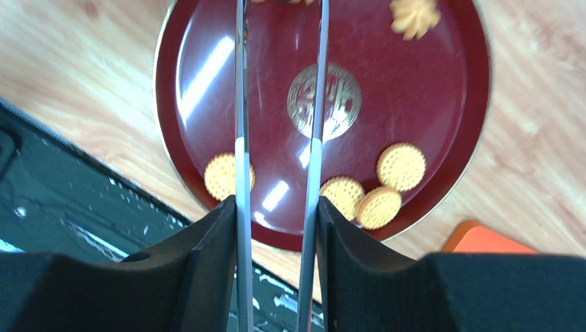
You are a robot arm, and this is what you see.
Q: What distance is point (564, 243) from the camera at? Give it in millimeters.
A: about 348 millimeters
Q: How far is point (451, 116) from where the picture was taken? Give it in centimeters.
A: about 29.8 centimeters
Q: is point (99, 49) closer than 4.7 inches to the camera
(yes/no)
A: no
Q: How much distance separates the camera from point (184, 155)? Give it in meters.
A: about 0.283 meters
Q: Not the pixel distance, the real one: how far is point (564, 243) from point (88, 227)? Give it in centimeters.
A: about 53.4 centimeters
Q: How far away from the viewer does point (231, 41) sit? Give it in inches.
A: about 10.4 inches
